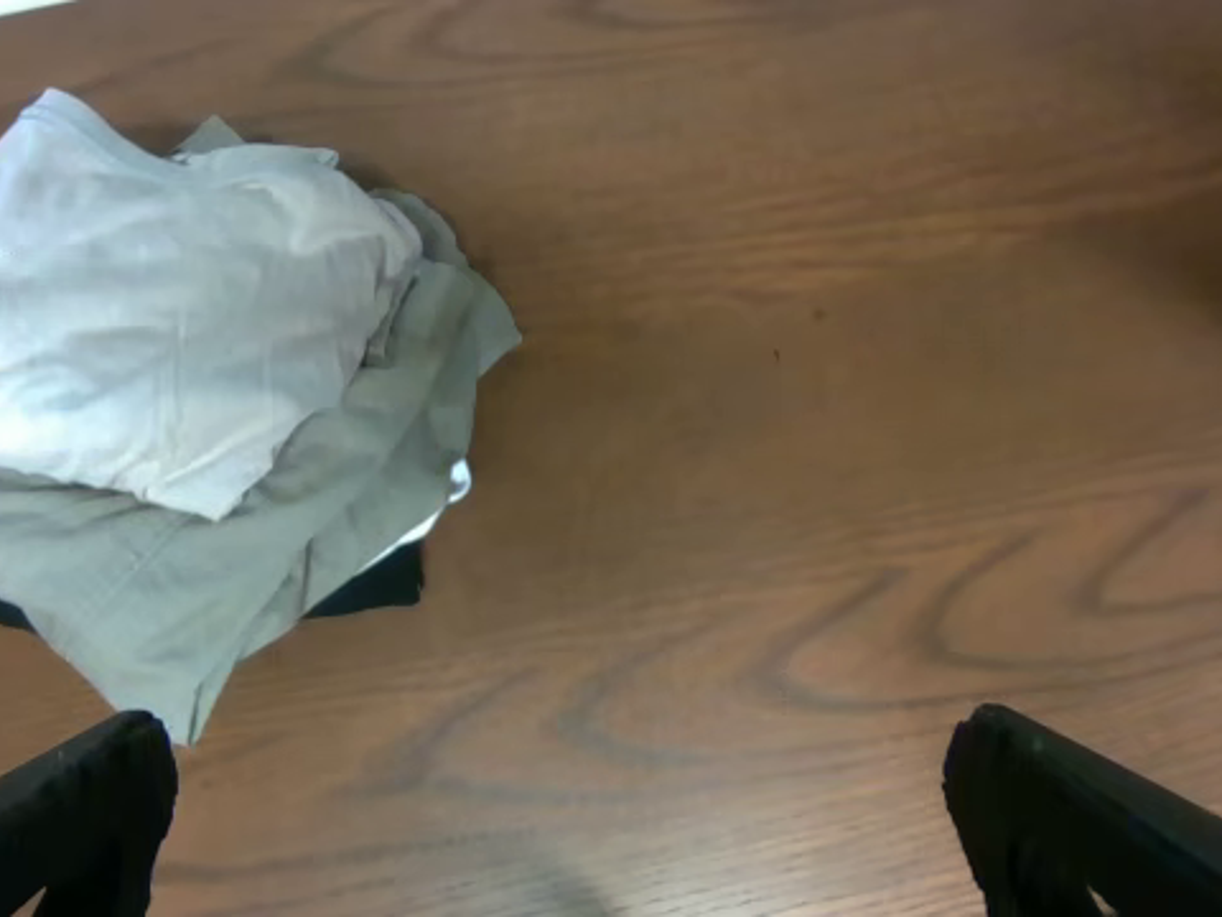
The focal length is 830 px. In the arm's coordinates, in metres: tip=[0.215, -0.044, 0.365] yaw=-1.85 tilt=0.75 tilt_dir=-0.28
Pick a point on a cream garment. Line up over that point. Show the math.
Cream garment: at (108, 309)
Going straight down, the gripper lands at: (557, 715)
Error right in the image ≈ -0.187 m
Error up in the image ≈ 0.158 m
Image right, in the arm's axes = (cos(yaw), sin(yaw)) = (cos(-1.85), sin(-1.85)) = (-0.276, -0.961)
Image up, in the arm's axes = (-sin(yaw), cos(yaw)) = (0.961, -0.276)
Move = error right × image right + error up × image up = -0.187 × (-0.276, -0.961) + 0.158 × (0.961, -0.276) = (0.203, 0.136) m
Goal = tip + move = (0.215, -0.044) + (0.203, 0.136) = (0.418, 0.092) m
Distance to move = √(0.203² + 0.136²) = 0.244 m
Lined up already (within 0.02 m)? 0.244 ≥ 0.02, so no
